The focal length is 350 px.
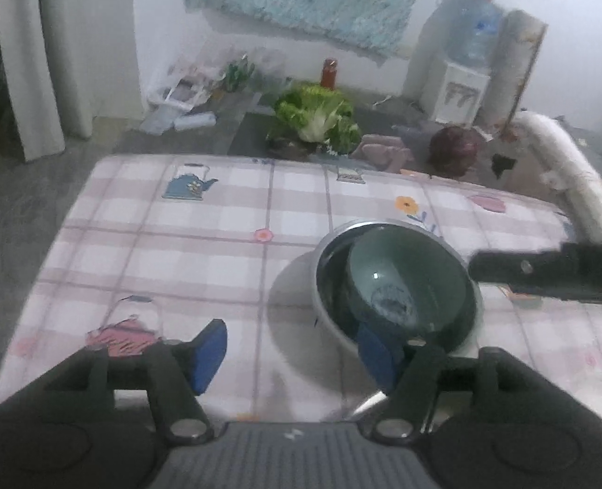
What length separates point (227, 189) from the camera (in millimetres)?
436

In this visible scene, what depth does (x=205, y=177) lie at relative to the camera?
44.8 cm

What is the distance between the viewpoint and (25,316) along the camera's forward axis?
276mm

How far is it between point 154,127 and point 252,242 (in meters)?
1.306

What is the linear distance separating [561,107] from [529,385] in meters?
2.516

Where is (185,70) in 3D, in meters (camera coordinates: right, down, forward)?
(-0.615, -0.936, 1.639)

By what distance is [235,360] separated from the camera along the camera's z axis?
0.287 m

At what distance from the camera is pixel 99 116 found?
1458 millimetres

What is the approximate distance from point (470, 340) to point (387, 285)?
10.0cm

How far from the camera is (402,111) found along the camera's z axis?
1.819m

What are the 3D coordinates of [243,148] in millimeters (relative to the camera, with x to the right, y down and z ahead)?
(-102, -171, 597)

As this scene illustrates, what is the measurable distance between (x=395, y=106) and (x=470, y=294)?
1796 mm

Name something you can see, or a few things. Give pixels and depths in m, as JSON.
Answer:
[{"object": "bench", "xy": [196, 254], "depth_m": 0.360}, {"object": "steel bowl", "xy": [322, 301], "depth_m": 0.286}, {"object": "green bowl", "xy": [406, 277], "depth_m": 0.337}, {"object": "cabbage", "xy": [317, 118], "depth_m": 0.583}]

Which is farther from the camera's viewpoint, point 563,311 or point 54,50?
point 54,50

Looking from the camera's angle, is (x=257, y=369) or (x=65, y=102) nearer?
(x=257, y=369)

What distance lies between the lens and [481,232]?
1.461 ft

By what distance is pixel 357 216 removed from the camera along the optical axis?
431 millimetres

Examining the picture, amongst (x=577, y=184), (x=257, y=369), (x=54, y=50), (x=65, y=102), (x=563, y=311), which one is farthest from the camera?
(x=65, y=102)
